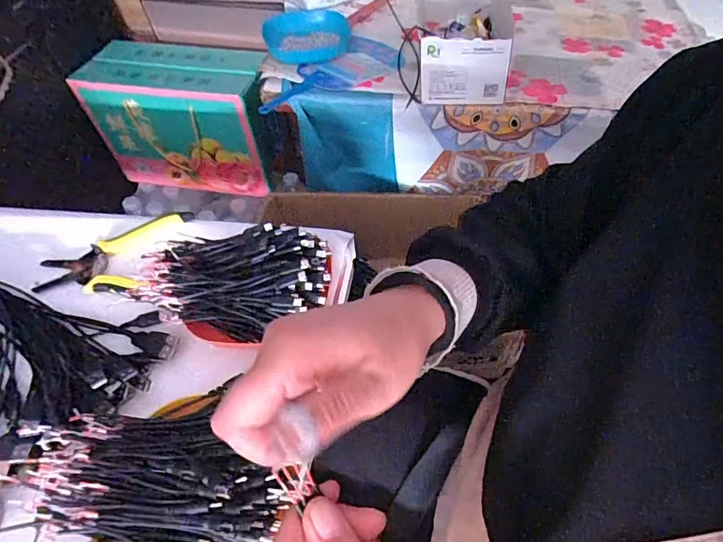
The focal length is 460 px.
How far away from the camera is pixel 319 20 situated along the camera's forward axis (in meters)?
0.764

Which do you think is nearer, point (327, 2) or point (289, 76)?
point (289, 76)

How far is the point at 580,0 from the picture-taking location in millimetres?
842

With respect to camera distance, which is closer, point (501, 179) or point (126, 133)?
point (501, 179)

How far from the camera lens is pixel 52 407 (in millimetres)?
415

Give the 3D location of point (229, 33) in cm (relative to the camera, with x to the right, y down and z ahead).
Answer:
(-25.2, -46.5, 93.2)

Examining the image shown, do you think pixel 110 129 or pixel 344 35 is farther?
pixel 110 129

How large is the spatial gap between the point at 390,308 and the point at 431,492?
269 mm

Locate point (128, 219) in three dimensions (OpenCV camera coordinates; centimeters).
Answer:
(-27.1, -6.1, 57.9)

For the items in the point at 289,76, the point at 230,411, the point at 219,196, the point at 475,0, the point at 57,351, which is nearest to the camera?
the point at 230,411

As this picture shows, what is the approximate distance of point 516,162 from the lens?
0.723 meters

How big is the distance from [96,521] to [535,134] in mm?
676

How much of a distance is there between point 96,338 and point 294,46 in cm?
52.4

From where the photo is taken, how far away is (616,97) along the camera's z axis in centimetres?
63.5

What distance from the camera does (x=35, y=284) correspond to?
0.534 metres

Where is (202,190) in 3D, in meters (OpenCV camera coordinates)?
(-0.333, -0.173, 1.029)

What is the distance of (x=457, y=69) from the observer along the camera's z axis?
1.998 feet

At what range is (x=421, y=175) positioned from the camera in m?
0.773

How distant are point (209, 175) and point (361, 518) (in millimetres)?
890

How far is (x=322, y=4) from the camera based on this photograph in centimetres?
80.2

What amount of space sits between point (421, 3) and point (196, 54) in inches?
17.27

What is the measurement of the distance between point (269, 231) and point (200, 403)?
0.561ft

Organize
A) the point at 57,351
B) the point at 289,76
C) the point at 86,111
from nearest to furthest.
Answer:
the point at 57,351 < the point at 289,76 < the point at 86,111
